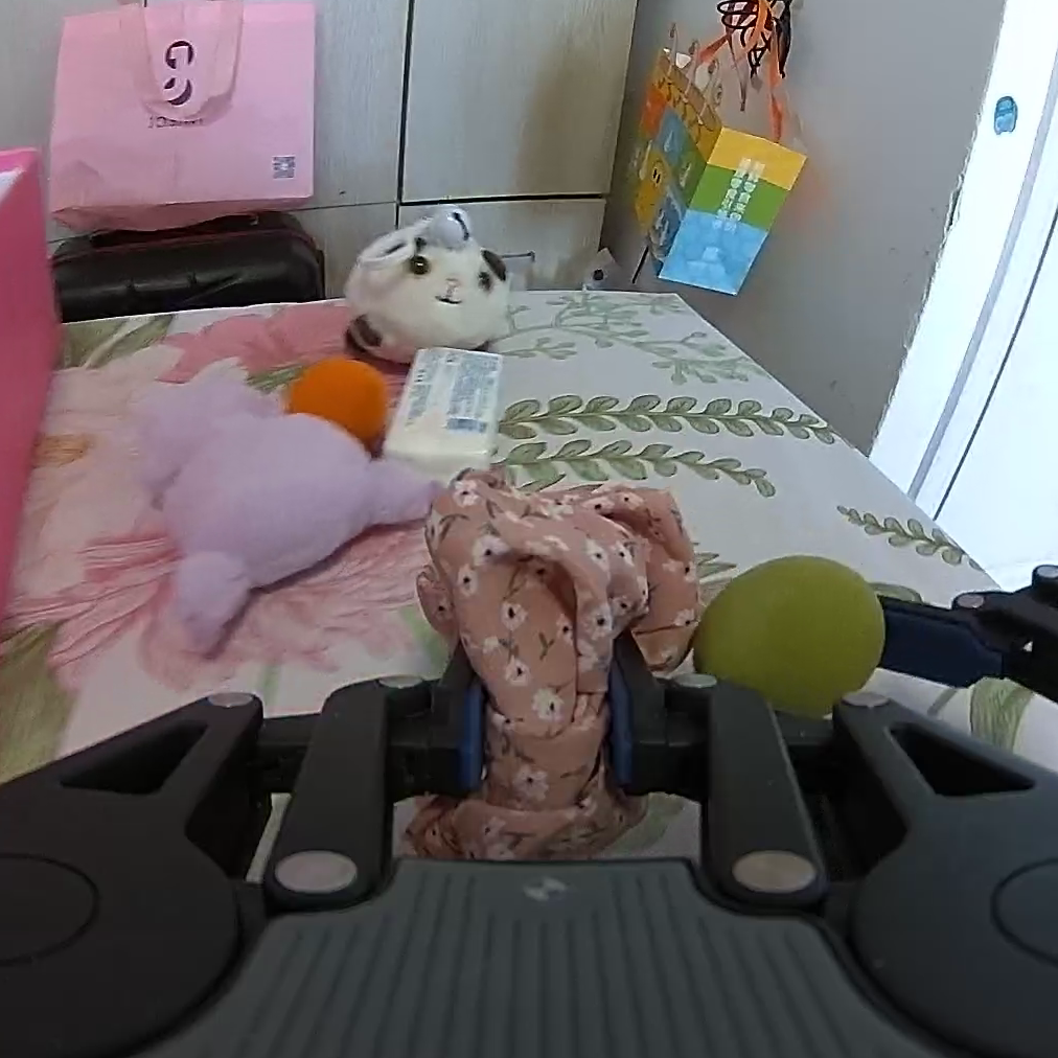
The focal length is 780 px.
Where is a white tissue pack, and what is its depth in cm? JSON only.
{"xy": [449, 400], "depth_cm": 32.2}
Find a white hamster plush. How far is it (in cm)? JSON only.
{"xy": [428, 296], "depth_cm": 34.2}
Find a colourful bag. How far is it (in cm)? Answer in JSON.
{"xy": [715, 212], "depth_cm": 78.3}
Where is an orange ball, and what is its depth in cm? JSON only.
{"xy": [339, 395], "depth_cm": 29.2}
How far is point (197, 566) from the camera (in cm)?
22.2
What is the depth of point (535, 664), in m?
0.119
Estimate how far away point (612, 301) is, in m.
0.492
